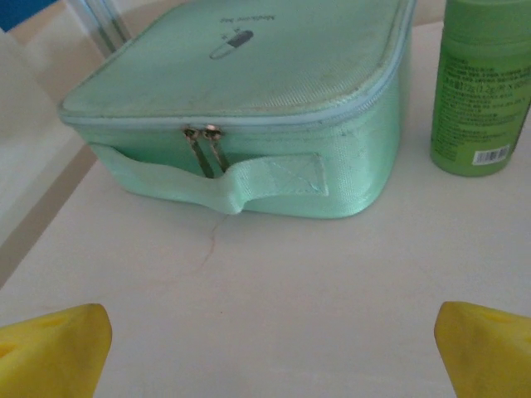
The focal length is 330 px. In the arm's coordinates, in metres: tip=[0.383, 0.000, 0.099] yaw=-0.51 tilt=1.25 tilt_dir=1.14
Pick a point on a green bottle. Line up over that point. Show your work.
Green bottle: at (484, 79)
Where the gripper would land: (315, 397)
Gap right in the image ≈ 0.110 m
Gap up in the image ≈ 0.118 m
Image right, in the arm's axes = (cos(yaw), sin(yaw)) = (cos(-0.51), sin(-0.51)) = (0.873, -0.488)
Image up, in the arm's axes = (-sin(yaw), cos(yaw)) = (0.488, 0.873)
Move = gap right × image right + gap up × image up = 0.110 × (0.873, -0.488) + 0.118 × (0.488, 0.873) = (0.154, 0.049) m
Target = tip + move = (0.383, 0.000) + (0.154, 0.049) = (0.537, 0.049) m
Length of the move = √(0.154² + 0.049²) = 0.162 m
Lined up before the move (within 0.02 m)? 0.162 ≥ 0.02, so no
